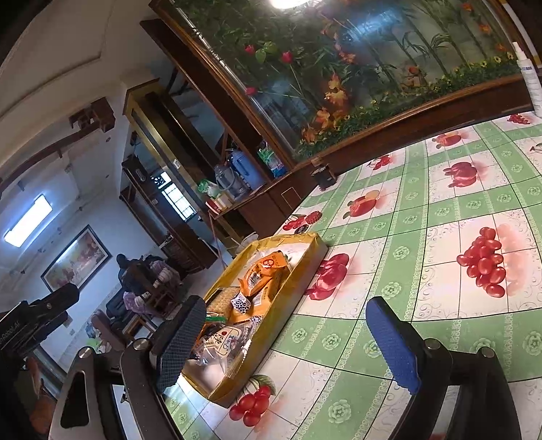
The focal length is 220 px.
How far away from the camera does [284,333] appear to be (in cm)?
25.5

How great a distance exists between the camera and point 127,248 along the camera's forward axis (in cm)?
445.3

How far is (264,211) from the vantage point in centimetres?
172.2

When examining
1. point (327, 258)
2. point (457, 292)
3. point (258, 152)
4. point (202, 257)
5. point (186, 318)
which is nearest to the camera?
point (186, 318)

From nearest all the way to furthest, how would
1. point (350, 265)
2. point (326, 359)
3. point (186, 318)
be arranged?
point (186, 318) → point (326, 359) → point (350, 265)

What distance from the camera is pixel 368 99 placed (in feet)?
3.443

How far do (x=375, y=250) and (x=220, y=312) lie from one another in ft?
0.755

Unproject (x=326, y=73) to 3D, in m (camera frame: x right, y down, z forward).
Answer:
(0.301, -0.858, 1.058)

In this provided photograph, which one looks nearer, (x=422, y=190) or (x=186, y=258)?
(x=422, y=190)

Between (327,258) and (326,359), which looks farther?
(327,258)

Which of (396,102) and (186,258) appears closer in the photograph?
(396,102)

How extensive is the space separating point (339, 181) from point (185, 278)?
14.270 feet

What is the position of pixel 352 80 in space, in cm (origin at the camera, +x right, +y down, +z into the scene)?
(43.5, -79.5, 100.9)

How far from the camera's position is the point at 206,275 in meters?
3.582

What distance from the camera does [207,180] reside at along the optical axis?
2.109 metres

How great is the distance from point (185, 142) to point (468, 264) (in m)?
2.499

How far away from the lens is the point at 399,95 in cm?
92.6

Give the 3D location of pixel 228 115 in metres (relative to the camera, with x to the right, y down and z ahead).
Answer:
(-0.340, -0.824, 1.598)

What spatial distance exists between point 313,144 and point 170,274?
2.863 metres

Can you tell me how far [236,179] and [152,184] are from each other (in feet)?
8.383

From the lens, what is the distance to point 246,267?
0.457 m

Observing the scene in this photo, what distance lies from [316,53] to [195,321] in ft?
4.542

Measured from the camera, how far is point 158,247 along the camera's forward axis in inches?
190.03
